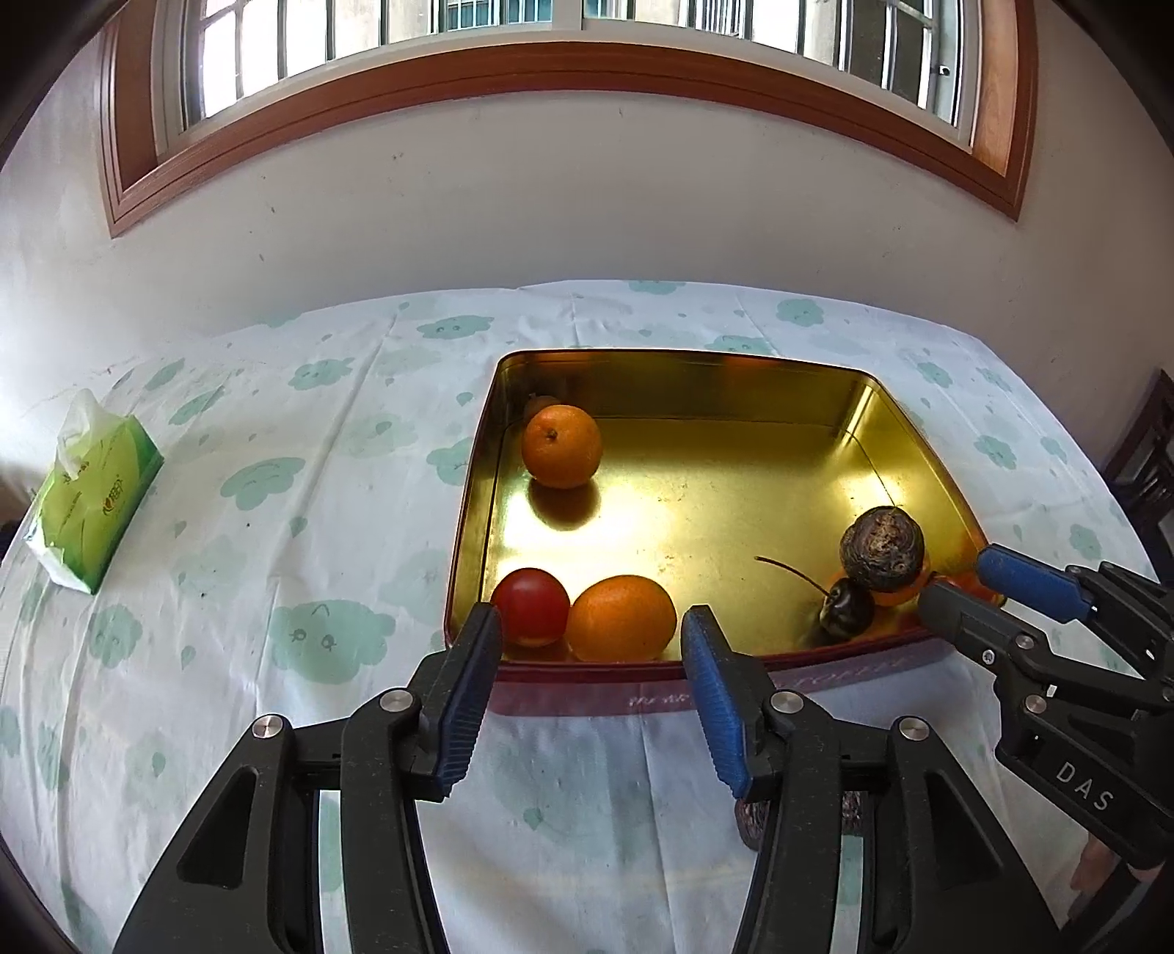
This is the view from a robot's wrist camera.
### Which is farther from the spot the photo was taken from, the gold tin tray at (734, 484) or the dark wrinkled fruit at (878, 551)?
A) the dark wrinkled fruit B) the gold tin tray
B

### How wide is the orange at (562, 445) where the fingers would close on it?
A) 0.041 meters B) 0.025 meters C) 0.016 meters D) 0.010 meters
A

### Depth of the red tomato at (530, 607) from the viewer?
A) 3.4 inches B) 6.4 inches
B

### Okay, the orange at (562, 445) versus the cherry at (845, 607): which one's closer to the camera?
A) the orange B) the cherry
B

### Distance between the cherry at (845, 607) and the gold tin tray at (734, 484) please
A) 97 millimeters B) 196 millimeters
A

